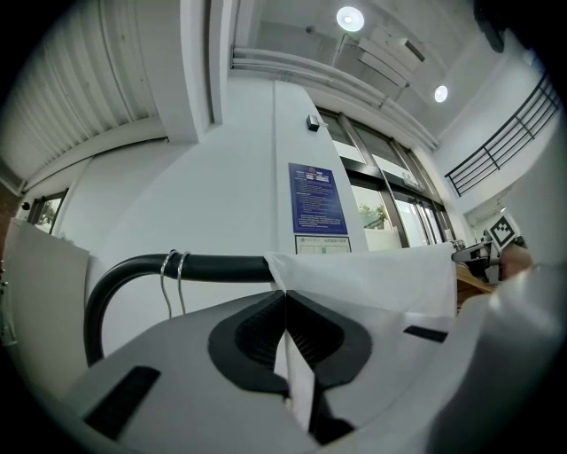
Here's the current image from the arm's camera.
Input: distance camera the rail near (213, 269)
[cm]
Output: 9.9 cm
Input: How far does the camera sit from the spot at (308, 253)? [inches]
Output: 22.7 in
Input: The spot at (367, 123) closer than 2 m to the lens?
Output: no
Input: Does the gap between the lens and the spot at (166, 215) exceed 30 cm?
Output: yes
